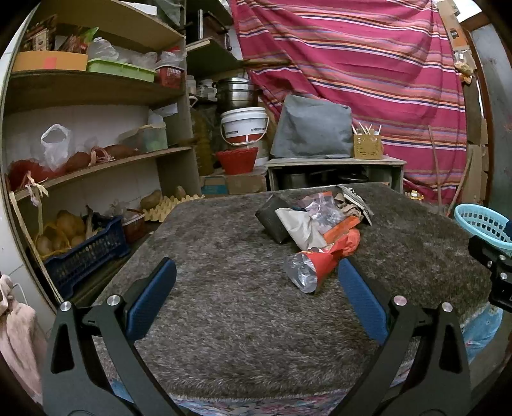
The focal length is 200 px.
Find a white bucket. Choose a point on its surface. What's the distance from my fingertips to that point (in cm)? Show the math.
Where the fingertips would meet: at (255, 256), depth ≈ 13.1 cm
White bucket: at (242, 126), depth ≈ 111.1 cm
Forward = object depth − fingertip depth = 111.1 − 13.1 = 98.0 cm
Right of the fingertips ≈ -7.8 cm
Down from the fingertips ≈ -49.9 cm
Distance = √(forward² + right² + down²) = √(98.0² + (-7.8)² + (-49.9)²) = 110.2 cm
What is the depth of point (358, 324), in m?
0.161
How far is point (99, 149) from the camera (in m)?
0.482
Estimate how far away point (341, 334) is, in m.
0.156
